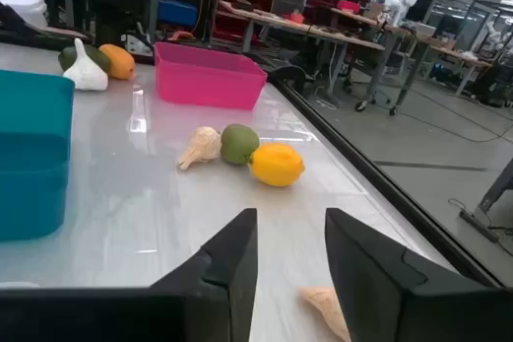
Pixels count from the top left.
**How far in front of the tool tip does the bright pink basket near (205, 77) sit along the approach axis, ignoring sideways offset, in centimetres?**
approx. 43.7 cm

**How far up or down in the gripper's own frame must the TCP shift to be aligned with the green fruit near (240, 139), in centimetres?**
down by 5.1 cm

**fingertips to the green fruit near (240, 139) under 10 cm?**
no

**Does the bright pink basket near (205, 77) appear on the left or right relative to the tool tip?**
left

